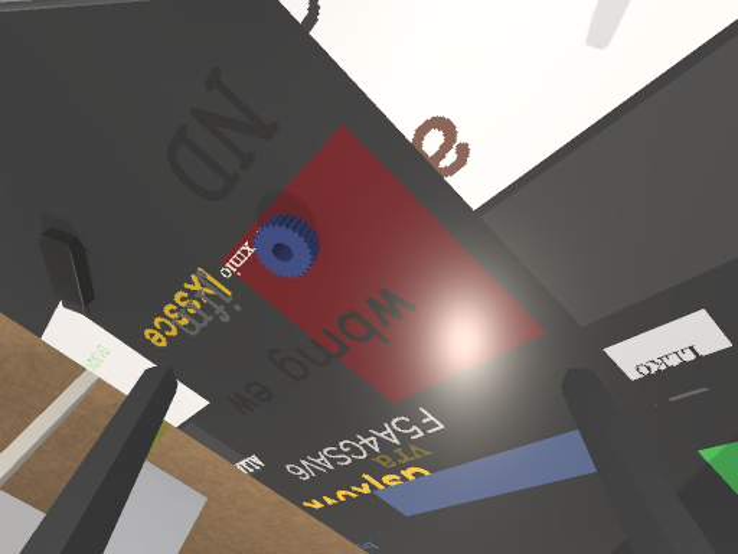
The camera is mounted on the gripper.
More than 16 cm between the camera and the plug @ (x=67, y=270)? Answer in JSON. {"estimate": true}
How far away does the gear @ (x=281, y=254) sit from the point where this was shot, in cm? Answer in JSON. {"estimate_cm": 16.6}
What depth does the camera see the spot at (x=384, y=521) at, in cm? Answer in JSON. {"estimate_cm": 29.7}
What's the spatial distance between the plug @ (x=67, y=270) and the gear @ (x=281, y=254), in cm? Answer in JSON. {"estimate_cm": 11.7}
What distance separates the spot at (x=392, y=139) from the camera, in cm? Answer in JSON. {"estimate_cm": 13.4}
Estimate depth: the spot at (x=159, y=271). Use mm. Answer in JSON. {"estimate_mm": 197}
